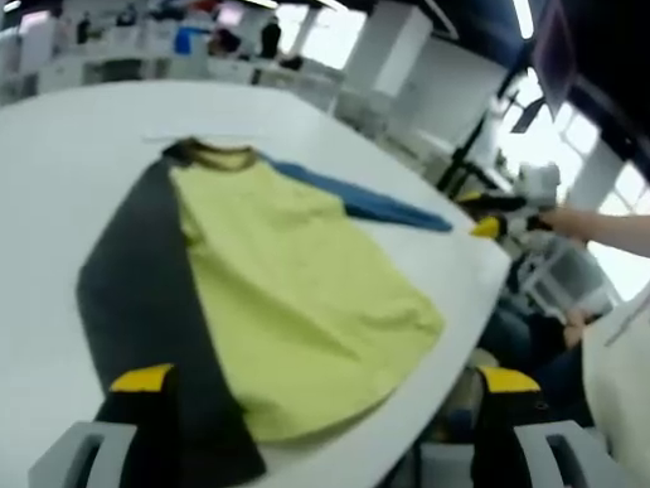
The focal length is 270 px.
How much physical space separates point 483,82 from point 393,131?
215.5 centimetres

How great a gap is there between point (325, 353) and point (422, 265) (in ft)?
0.815

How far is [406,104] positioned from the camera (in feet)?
15.297

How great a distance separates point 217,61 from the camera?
175.6cm

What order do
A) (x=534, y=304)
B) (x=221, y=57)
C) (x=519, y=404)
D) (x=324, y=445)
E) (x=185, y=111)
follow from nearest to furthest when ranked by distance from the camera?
(x=519, y=404)
(x=324, y=445)
(x=185, y=111)
(x=534, y=304)
(x=221, y=57)

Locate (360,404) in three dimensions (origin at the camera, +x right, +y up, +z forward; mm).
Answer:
(28, -124, 180)

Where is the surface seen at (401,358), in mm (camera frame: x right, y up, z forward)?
(77, -114, 243)

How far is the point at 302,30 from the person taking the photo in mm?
5434

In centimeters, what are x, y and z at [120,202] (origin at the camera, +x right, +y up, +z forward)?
(-24.9, 5.4, 25.4)

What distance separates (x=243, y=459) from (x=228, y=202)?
27.5 centimetres

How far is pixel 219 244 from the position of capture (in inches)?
9.27

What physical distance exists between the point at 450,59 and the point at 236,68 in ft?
13.564

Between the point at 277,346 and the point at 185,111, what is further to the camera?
the point at 185,111

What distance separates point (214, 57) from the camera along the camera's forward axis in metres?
1.754

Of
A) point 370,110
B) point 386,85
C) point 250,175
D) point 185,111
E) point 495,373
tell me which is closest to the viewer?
point 495,373

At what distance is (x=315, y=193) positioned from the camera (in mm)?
405

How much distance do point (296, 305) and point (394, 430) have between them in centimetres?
14.2

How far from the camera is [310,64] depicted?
7.422 feet

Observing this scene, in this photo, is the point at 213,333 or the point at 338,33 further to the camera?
the point at 338,33

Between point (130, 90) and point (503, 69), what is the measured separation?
5.280 metres

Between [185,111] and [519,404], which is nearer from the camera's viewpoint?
[519,404]

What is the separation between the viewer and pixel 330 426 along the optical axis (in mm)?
170

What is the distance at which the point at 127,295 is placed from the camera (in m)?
0.171
